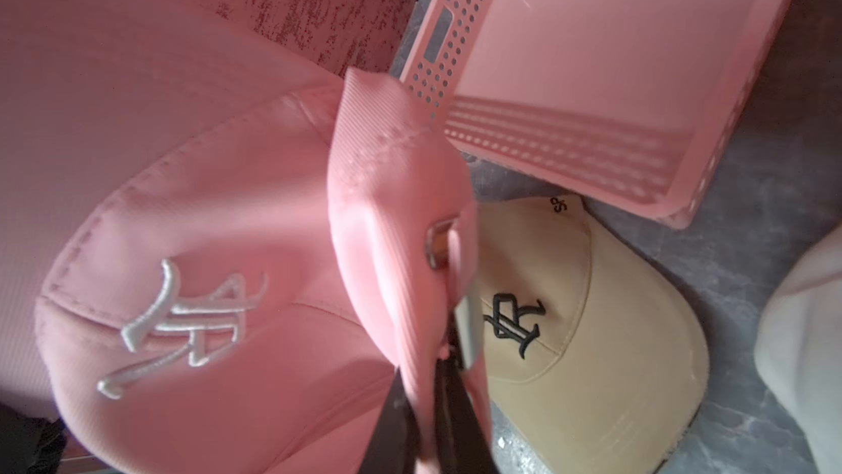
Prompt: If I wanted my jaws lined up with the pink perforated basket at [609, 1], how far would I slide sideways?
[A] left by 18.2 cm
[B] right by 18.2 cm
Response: [B] right by 18.2 cm

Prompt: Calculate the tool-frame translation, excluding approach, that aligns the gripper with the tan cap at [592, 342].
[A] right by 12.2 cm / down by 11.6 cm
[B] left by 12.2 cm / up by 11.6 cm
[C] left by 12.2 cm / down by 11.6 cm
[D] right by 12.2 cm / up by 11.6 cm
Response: [A] right by 12.2 cm / down by 11.6 cm

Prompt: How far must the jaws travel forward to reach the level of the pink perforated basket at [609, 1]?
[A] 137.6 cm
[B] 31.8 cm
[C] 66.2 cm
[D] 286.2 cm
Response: [B] 31.8 cm

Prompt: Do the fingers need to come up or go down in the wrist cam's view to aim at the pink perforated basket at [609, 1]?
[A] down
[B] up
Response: [B] up

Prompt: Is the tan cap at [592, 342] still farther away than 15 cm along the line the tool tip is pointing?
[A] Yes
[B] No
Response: [B] No

